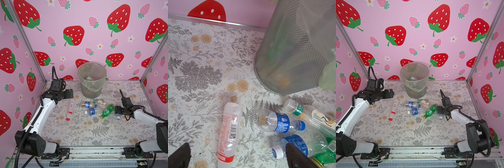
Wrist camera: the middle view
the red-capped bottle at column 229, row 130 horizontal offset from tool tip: left 2.3 cm
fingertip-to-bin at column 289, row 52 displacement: right 10.6 cm; up 6.5 cm; forward 15.0 cm
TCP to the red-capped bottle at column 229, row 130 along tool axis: 13.0 cm
